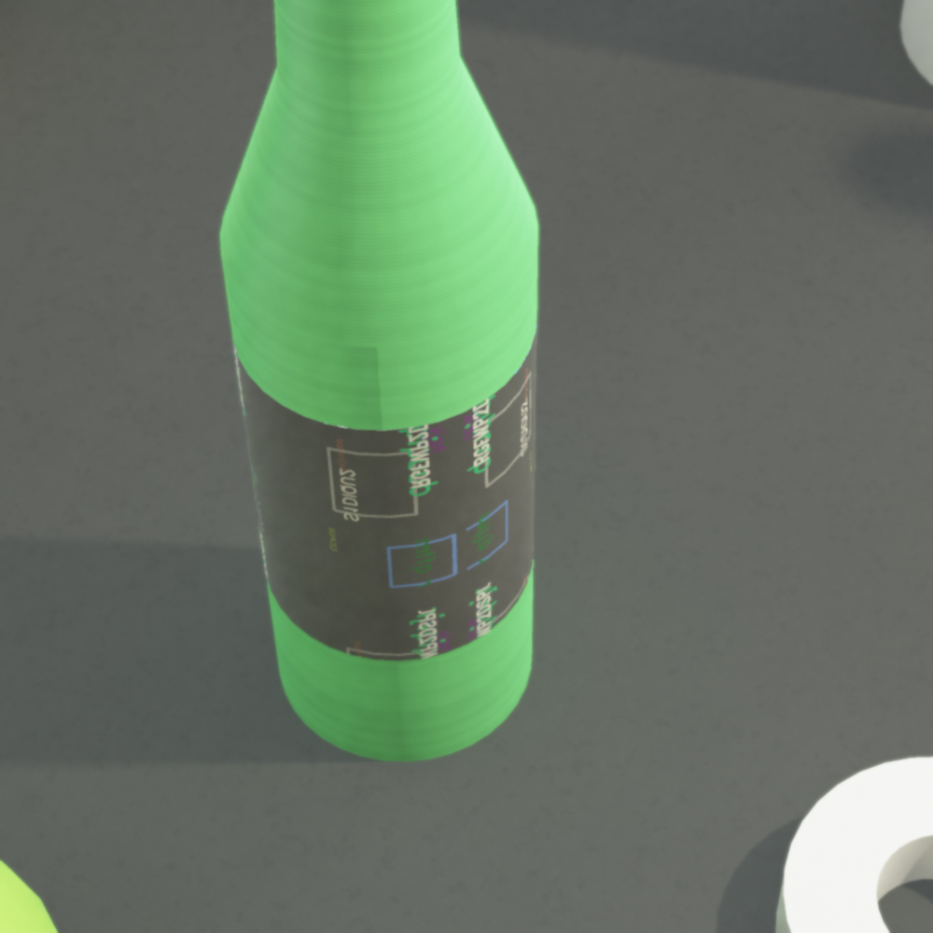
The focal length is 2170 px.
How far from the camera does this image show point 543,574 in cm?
52.9

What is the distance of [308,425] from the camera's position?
0.412m

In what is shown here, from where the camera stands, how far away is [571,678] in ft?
1.671

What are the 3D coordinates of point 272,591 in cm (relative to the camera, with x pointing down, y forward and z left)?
(2.7, 47.5, 4.2)

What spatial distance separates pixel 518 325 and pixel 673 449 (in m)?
0.155

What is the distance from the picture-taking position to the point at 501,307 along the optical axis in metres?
0.398

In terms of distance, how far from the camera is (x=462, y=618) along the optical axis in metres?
0.459

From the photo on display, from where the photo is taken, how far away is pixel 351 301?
1.266ft

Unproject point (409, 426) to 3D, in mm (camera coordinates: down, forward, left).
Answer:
(-7, 407, 11)

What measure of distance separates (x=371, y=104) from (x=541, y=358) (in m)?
0.216

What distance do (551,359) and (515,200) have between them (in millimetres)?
180

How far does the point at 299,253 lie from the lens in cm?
38.5

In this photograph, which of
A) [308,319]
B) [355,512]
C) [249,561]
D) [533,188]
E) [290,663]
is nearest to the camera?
[308,319]

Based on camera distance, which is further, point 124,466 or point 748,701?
point 124,466

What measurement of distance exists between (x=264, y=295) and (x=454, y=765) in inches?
5.73

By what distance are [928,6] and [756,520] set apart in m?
0.185

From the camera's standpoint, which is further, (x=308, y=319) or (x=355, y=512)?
(x=355, y=512)

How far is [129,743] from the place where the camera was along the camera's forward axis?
1.639ft

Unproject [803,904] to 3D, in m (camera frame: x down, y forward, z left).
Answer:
(0.091, 0.449, -0.070)

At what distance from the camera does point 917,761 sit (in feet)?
1.545

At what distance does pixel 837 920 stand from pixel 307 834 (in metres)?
0.118

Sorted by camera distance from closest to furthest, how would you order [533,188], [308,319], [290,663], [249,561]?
[308,319] → [290,663] → [249,561] → [533,188]

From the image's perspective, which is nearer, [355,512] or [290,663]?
[355,512]
